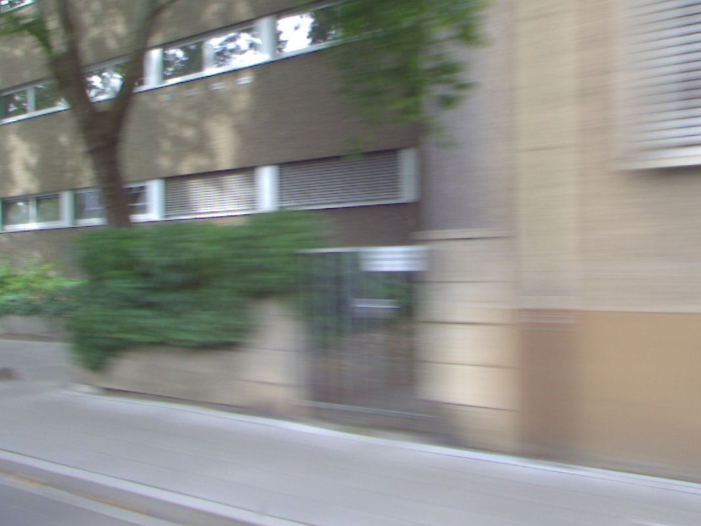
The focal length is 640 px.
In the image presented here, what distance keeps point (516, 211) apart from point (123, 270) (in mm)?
4597

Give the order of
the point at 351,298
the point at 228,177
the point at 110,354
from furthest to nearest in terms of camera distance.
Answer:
the point at 228,177, the point at 351,298, the point at 110,354

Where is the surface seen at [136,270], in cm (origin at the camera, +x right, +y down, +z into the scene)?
(-237, 8, 718)

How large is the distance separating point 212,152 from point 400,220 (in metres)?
6.28

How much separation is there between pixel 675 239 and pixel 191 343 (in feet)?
14.4

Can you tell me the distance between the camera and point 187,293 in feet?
21.7

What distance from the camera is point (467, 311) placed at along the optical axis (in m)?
4.94

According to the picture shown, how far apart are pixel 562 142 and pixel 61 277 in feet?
57.7

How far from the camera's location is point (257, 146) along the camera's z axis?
17.2m

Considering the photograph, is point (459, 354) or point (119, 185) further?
point (119, 185)

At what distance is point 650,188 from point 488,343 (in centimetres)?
153

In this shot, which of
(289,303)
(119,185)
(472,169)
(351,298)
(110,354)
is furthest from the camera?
(472,169)

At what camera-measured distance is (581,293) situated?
4.51 meters

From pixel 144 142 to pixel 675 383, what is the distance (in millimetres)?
17995

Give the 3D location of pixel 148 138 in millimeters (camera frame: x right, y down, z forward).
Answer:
(-6058, -3577, 19500)

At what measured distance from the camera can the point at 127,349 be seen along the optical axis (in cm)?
704

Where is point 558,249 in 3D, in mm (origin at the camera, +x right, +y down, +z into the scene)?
(1487, -94, 4578)

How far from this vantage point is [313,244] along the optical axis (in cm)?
602

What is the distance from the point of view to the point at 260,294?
5944 mm

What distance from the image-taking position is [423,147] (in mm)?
14547

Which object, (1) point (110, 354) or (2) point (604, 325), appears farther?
(1) point (110, 354)

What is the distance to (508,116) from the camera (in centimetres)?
477

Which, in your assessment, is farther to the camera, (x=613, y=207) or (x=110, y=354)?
(x=110, y=354)
